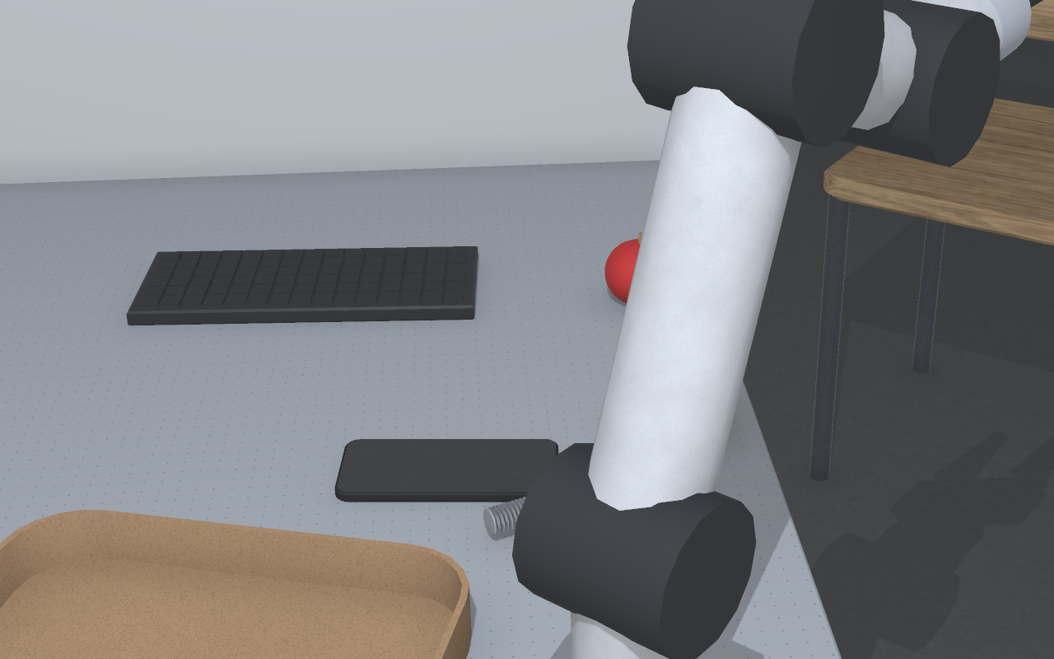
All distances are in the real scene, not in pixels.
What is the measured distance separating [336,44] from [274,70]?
0.070 m

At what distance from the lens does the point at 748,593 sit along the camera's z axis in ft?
3.421

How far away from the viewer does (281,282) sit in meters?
1.441

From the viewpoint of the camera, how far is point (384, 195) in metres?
1.665

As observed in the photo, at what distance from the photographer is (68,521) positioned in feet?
3.512

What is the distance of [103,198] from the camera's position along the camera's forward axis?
167.2 cm

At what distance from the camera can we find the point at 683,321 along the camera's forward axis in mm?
756

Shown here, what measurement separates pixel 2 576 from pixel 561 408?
0.438 meters

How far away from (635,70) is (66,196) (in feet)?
3.465

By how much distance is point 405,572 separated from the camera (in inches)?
40.80

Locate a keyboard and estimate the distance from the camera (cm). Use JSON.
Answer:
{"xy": [307, 286], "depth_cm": 143.2}

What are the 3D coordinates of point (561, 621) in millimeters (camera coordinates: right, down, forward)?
(22, 184, 1020)

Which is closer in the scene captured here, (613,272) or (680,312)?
(680,312)

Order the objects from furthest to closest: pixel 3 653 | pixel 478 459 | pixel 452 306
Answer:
1. pixel 452 306
2. pixel 478 459
3. pixel 3 653

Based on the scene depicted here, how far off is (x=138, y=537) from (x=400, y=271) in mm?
452

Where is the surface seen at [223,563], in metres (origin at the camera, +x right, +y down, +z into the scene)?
(-0.200, 0.154, 1.066)

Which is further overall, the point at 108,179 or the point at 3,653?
the point at 108,179

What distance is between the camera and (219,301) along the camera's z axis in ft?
4.621
